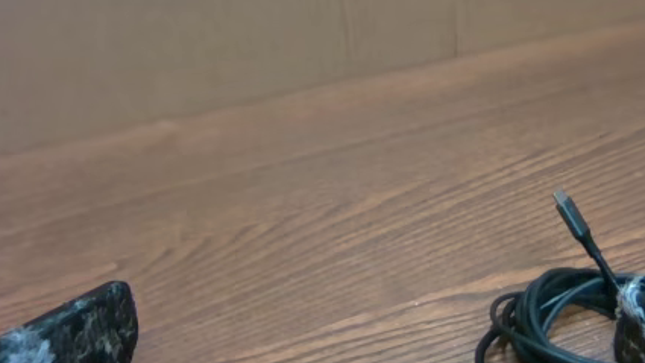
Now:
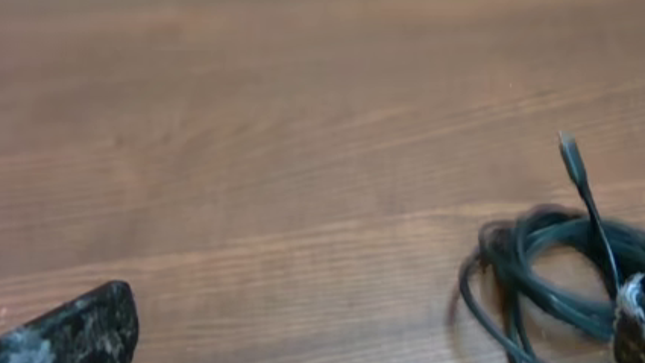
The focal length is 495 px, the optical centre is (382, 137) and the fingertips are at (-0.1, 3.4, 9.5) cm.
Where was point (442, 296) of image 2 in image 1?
out of view
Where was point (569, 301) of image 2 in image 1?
out of view
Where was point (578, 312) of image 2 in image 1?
out of view
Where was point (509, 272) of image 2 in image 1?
[527, 347]
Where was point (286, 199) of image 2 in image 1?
[290, 302]
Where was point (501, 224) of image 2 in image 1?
[514, 296]
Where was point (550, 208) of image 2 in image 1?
[562, 272]
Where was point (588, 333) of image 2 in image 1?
out of view
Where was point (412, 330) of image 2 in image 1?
out of view
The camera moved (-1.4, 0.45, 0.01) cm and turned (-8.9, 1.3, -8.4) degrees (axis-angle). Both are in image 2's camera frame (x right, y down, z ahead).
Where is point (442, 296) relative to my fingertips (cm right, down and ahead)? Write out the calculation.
Same point in image 1: out of view, so can't triangulate
Depth ≈ 28.0 cm
Right of the camera = (x − centre x) × depth ÷ focal length = (442 − 382) × 28.0 ÷ 495 = 3.4 cm
Down from the camera = (y − centre y) × depth ÷ focal length = (296 − 137) × 28.0 ÷ 495 = 9.0 cm
Offset = (right, down, depth) − fingertips = (3.4, 9.0, 28.0) − (-0.1, 3.4, 9.5) = (3.5, 5.6, 18.5) cm
Between the fingers? no
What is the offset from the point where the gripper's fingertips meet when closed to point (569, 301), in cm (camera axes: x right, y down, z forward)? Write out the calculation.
Same point in image 1: out of view, so can't triangulate
Depth ≈ 24.6 cm
Right of the camera = (x − centre x) × depth ÷ focal length = (569 − 382) × 24.6 ÷ 495 = 9.3 cm
Down from the camera = (y − centre y) × depth ÷ focal length = (301 − 137) × 24.6 ÷ 495 = 8.2 cm
Offset = (right, down, depth) − fingertips = (9.3, 8.2, 24.6) − (-0.1, 3.4, 9.5) = (9.4, 4.8, 15.1) cm
Between the fingers? no
